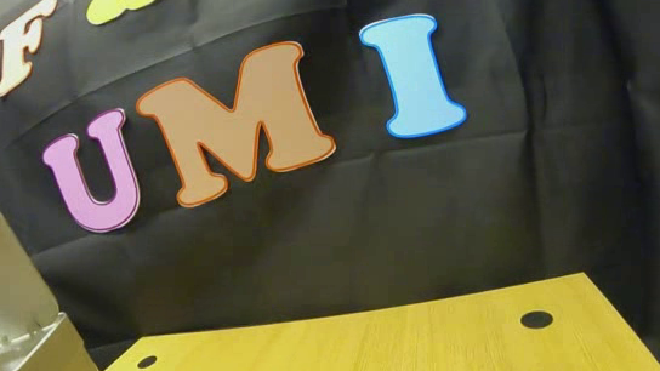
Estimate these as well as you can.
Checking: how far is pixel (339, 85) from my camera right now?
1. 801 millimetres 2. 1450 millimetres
1.
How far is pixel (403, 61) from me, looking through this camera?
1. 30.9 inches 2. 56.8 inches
1.
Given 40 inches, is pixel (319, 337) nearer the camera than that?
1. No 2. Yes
2.
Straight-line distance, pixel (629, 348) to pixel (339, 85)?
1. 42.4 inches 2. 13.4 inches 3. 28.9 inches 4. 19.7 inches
3.
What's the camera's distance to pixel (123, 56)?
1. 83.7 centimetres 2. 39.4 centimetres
1.
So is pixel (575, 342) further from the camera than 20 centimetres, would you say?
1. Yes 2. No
1.
